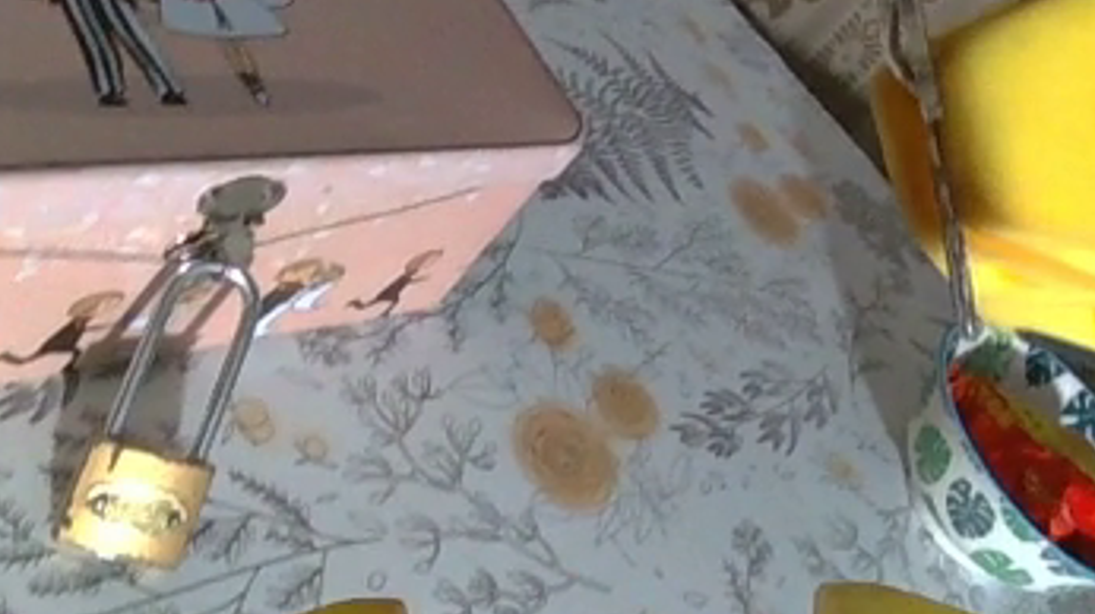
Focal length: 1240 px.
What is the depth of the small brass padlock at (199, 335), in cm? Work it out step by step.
Real size ≈ 9.4 cm
Opposite edges: (114, 560), (260, 179)
Apparent size = sqrt((260 - 114)^2 + (560 - 179)^2) = 408 px
Depth = focal length * real size / apparent size = 1240 * 9.4 / 408 = 28.6 cm
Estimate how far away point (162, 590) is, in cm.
29.4
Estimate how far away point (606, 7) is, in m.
0.629
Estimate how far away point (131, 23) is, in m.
0.287
